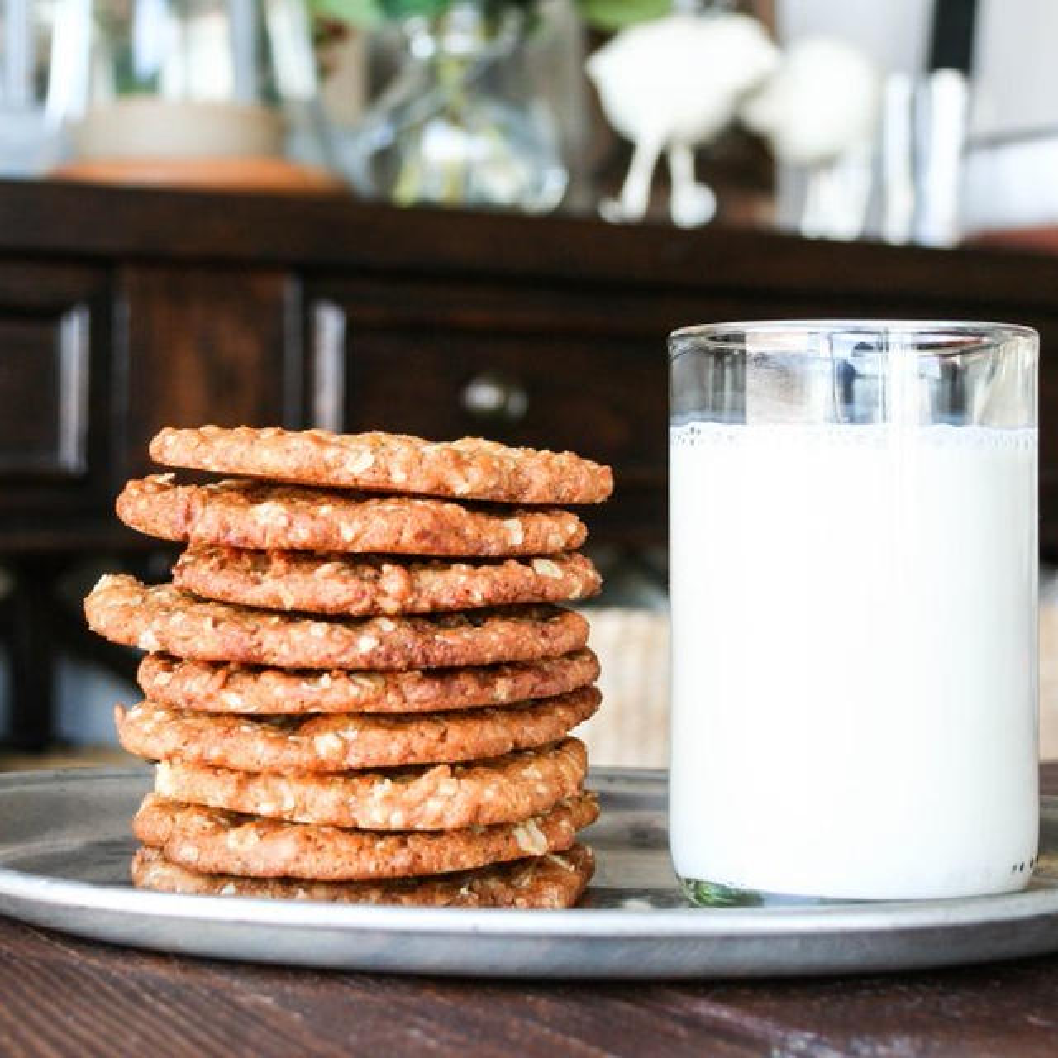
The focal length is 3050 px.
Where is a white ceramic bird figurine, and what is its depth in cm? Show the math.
Position in the image: (676, 100)
Edges: (629, 220), (710, 14)
Apparent size = sqrt((710 - 629)^2 + (220 - 14)^2) = 221 px
Actual size ≈ 11.8 cm
Depth = focal length * actual size / apparent size = 3050 * 11.8 / 221 = 162.9 cm
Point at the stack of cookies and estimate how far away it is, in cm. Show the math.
Position in the image: (359, 670)
Edges: (195, 432), (528, 903)
Apparent size = sqrt((528 - 195)^2 + (903 - 432)^2) = 577 px
Actual size ≈ 11.2 cm
Depth = focal length * actual size / apparent size = 3050 * 11.2 / 577 = 59.2 cm
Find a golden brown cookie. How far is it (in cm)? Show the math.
Position in the image: (323, 638)
Edges: (90, 619), (581, 643)
Apparent size = sqrt((581 - 90)^2 + (643 - 619)^2) = 492 px
Actual size ≈ 9.5 cm
Depth = focal length * actual size / apparent size = 3050 * 9.5 / 492 = 58.9 cm
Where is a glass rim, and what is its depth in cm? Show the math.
Position in the image: (863, 328)
Edges: (671, 331), (1035, 331)
Apparent size = 1035 - 671 = 364 px
Actual size ≈ 7.1 cm
Depth = focal length * actual size / apparent size = 3050 * 7.1 / 364 = 59.5 cm
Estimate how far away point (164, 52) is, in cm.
138.4
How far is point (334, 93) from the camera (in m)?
1.615
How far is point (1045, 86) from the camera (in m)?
1.919
